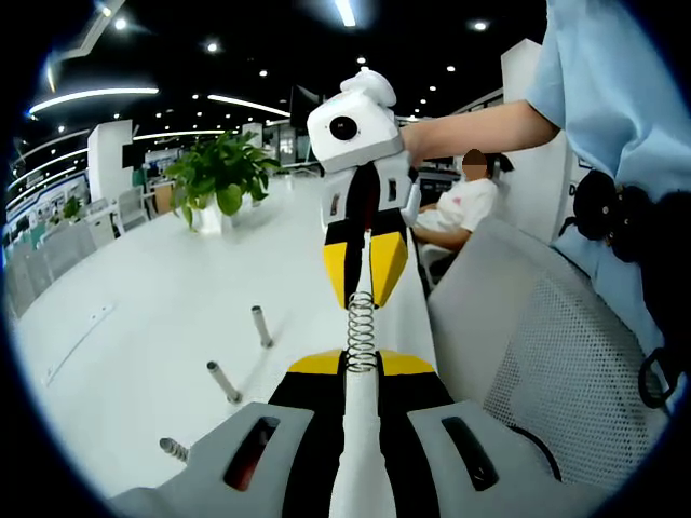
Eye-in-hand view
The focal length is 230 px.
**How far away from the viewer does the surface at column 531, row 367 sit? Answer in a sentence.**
Looking through the camera, the surface at column 531, row 367 is about 14.3 cm away.

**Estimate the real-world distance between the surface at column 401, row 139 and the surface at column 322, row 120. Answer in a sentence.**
The real-world distance between the surface at column 401, row 139 and the surface at column 322, row 120 is approximately 7.0 cm.

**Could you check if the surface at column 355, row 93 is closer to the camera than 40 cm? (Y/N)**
Y.

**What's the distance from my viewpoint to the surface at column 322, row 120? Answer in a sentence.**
The distance between the camera and the surface at column 322, row 120 comes out to 16.1 cm.

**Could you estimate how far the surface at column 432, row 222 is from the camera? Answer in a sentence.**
The surface at column 432, row 222 lies at roughly 106.5 cm from the camera.

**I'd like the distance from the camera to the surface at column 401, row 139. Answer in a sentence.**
The surface at column 401, row 139 has a depth from the camera of 18.0 cm.

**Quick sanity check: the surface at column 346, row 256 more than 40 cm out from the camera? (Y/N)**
N.

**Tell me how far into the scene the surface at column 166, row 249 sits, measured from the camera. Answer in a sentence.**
The surface at column 166, row 249 sits 49.6 cm from the camera.

